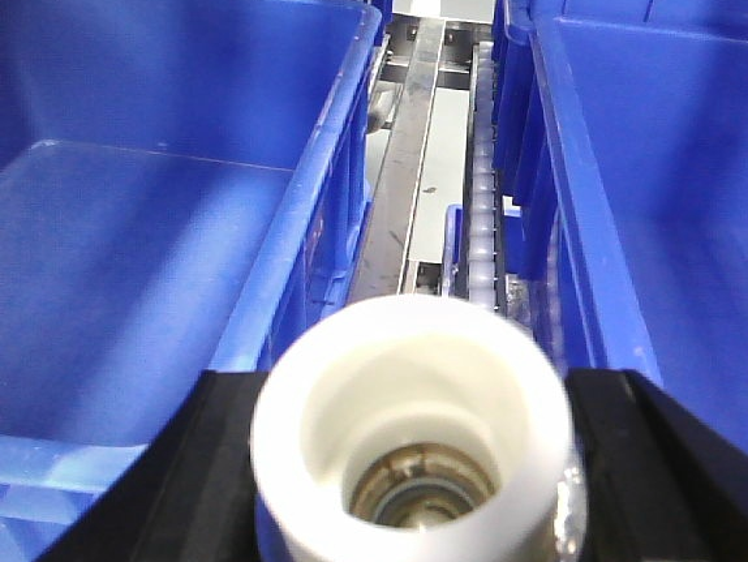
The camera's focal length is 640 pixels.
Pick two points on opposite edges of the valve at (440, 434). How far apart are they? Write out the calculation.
Real size ≈ 4.3 cm
Endpoints: (250, 434), (572, 434)
Size in pixels = 572 - 250 = 322 px
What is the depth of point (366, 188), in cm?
60.1
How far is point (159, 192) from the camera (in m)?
0.560
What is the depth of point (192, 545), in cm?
7.4
